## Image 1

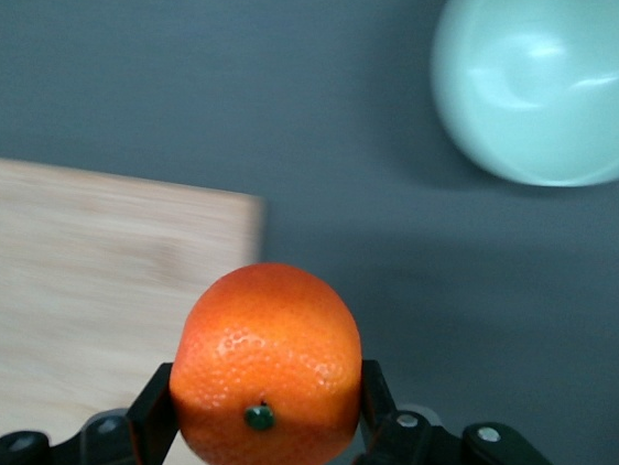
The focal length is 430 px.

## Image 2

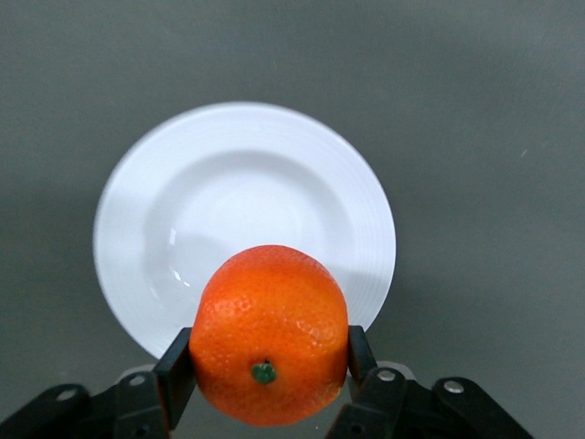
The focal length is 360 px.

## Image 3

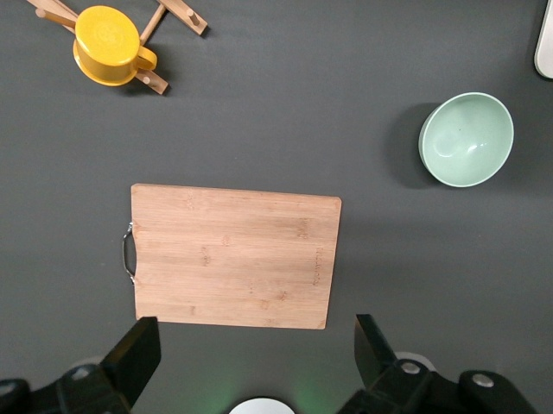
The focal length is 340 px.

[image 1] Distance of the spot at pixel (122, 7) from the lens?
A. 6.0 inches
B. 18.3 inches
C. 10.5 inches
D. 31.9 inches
C
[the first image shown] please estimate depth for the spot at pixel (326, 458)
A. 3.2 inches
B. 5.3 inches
B
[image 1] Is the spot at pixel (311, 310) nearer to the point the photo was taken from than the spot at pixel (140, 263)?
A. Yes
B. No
A
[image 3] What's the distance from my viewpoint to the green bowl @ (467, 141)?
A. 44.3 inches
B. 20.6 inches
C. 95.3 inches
B
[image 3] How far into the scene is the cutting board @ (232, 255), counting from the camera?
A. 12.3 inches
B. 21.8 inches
B
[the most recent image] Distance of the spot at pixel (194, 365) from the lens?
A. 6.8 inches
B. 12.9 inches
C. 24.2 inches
C
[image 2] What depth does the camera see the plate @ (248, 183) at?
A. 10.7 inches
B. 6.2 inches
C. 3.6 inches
A
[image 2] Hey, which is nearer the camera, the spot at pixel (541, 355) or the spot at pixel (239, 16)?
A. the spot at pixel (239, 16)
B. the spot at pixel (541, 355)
A
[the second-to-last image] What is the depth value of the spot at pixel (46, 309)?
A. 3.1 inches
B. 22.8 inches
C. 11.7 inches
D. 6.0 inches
C
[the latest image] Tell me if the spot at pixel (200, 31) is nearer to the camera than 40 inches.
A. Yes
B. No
A
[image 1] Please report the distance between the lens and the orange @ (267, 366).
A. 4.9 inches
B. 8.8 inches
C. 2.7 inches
A
